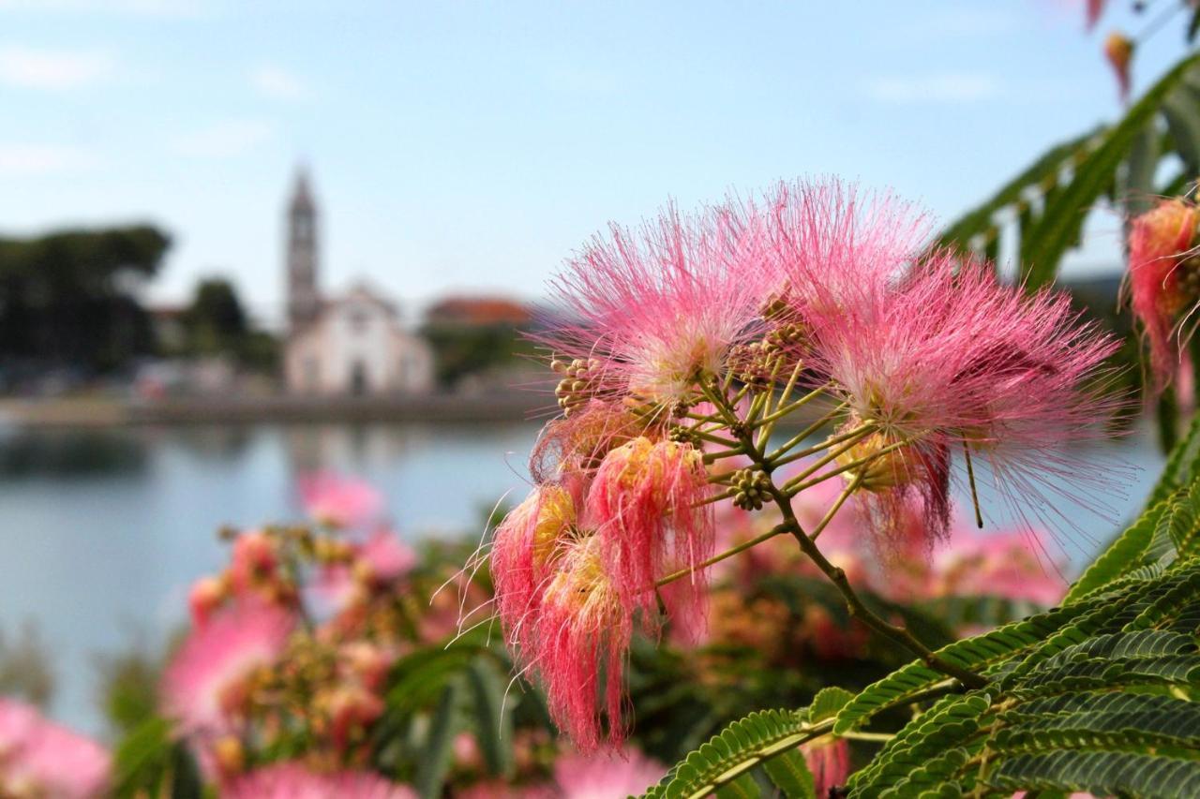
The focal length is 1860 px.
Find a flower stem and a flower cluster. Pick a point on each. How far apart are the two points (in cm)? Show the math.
Flower stem: pixel (840, 573), depth ≈ 39.6 cm
Flower cluster: pixel (750, 375), depth ≈ 40.8 cm
Offset across the image ≈ 4.6 cm
Depth offset = 40.8 - 39.6 = 1.2 cm
Total distance = √(offset across the image² + depth offset²) = √(4.6² + 1.2²) = 4.8 cm
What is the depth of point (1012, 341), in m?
0.404
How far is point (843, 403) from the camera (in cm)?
40.9
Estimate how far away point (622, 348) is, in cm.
41.6
